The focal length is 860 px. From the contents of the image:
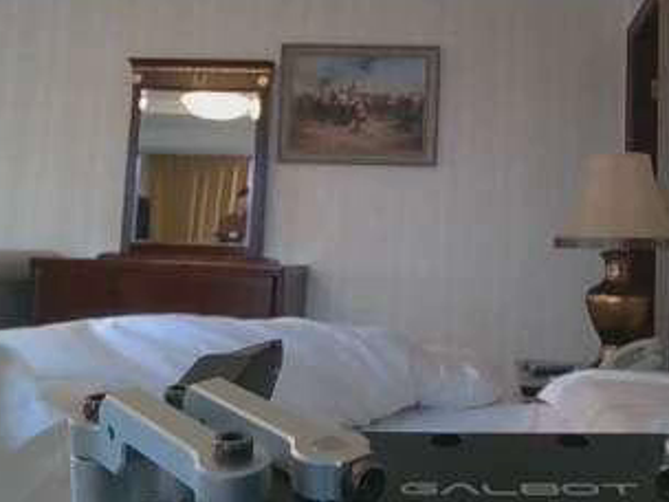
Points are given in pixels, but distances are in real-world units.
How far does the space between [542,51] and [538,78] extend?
0.130 meters

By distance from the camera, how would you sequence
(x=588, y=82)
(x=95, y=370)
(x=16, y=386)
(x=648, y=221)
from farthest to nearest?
1. (x=588, y=82)
2. (x=648, y=221)
3. (x=95, y=370)
4. (x=16, y=386)

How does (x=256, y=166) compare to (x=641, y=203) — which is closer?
(x=641, y=203)

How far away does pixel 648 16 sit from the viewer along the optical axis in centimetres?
343.9

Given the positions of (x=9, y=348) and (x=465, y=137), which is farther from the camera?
(x=465, y=137)

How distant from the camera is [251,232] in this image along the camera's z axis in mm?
4188

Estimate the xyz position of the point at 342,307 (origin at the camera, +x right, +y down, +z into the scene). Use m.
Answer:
(0.046, 0.254, 4.148)

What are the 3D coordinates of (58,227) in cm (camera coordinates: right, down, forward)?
(-131.7, -12.7, 438.9)

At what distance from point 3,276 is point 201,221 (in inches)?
34.98

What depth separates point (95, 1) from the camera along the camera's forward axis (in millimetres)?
4366

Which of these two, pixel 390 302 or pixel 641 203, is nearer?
pixel 641 203

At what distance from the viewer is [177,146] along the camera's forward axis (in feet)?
13.996

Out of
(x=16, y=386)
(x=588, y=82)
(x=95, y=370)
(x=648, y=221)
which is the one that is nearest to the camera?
(x=16, y=386)

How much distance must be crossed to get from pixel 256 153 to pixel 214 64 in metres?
0.467

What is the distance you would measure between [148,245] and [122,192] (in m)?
0.291

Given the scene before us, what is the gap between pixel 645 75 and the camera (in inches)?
146.16

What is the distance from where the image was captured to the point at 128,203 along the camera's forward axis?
14.060 ft

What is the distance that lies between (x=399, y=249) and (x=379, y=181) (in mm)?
337

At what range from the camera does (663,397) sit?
1.727m

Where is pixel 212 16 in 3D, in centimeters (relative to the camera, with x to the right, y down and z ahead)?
(-59.4, -115.7, 426.2)

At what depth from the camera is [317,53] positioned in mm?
4167

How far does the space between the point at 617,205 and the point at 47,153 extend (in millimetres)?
2899

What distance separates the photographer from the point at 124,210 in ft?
14.118
